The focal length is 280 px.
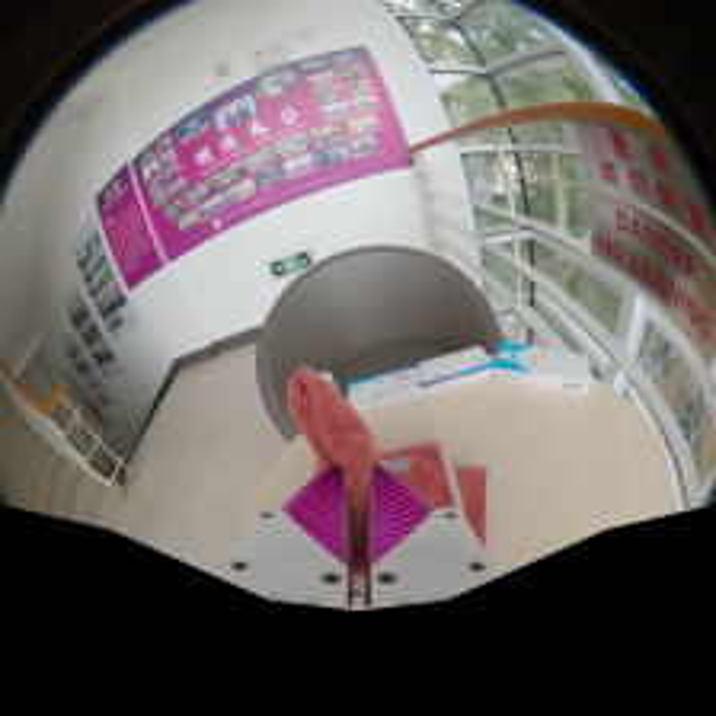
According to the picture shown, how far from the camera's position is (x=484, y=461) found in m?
0.287

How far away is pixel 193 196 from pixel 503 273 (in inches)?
110.01

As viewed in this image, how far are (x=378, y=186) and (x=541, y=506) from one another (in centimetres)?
206.7

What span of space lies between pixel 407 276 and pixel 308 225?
4.307 ft

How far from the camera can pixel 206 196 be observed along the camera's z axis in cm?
166.9

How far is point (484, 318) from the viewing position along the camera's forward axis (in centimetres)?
81.7

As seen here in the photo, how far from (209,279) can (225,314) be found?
0.367 meters

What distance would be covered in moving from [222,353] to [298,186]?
67.90 inches

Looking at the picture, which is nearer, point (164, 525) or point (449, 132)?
point (449, 132)

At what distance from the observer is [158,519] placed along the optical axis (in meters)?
1.136

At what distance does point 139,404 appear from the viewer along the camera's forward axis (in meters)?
2.954

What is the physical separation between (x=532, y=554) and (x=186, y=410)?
2420 millimetres

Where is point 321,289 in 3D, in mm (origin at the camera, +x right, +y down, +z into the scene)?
(-133, -243, 978)

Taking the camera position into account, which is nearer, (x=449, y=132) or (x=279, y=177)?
(x=449, y=132)

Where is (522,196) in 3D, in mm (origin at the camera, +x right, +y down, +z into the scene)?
(1481, -1448, 1879)

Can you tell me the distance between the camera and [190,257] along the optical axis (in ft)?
6.472

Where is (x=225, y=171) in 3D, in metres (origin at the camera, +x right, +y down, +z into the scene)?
(-1.000, -1.397, 1.567)

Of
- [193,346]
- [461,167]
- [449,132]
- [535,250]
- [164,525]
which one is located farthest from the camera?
[193,346]

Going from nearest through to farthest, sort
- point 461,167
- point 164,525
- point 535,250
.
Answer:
1. point 164,525
2. point 461,167
3. point 535,250

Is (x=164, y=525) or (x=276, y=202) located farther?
(x=276, y=202)

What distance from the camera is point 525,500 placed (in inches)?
9.04

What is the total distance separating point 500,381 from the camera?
371 millimetres

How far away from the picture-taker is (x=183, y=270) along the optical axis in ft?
6.672
